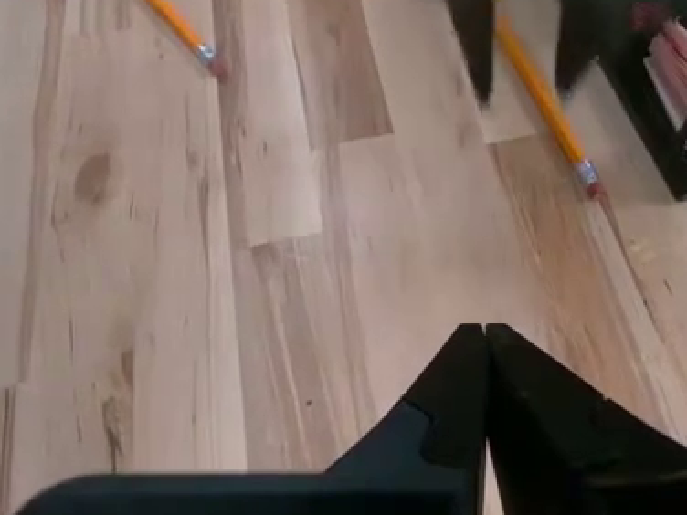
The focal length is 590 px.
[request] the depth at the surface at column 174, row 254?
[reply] 287 mm
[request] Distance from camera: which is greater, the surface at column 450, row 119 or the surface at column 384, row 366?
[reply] The surface at column 450, row 119
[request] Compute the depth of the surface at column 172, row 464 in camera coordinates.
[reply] 242 mm
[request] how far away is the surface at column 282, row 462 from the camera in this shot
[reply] 235 mm
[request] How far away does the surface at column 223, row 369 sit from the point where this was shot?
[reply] 257 mm
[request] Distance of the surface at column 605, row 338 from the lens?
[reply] 236 mm
